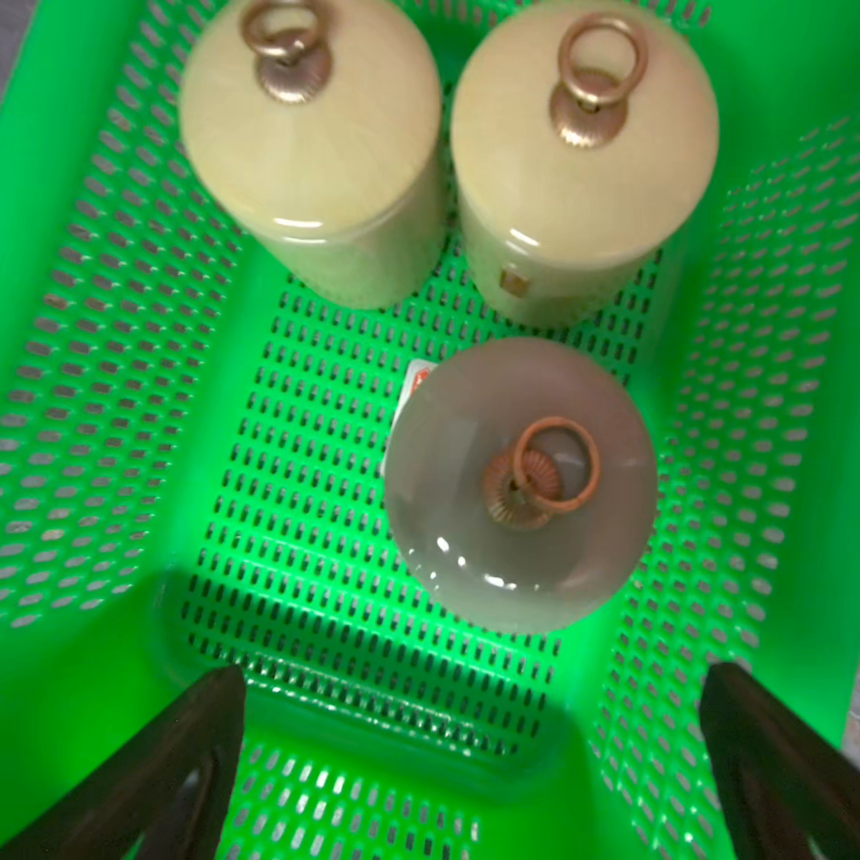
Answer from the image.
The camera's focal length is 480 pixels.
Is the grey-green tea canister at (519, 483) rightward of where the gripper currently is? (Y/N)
Y

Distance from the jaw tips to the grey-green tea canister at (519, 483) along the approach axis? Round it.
5 centimetres

